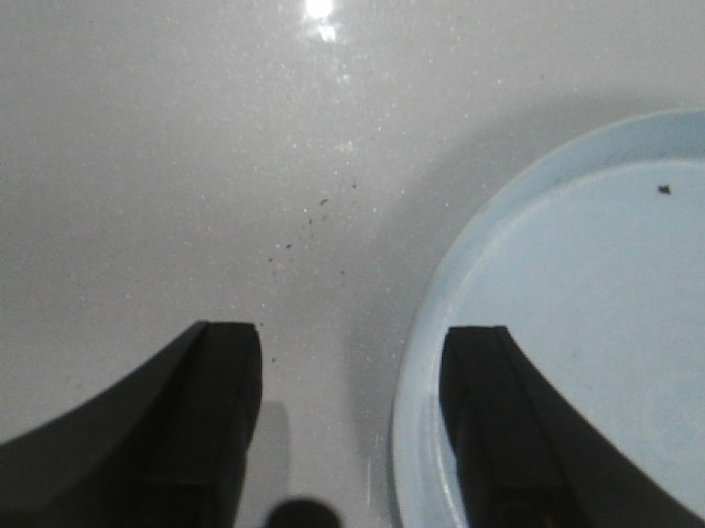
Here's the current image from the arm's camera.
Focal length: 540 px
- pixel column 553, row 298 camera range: 16.8 cm
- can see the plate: yes
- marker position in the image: can't see any marker
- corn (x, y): not in this picture
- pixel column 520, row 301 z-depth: 16.8 cm
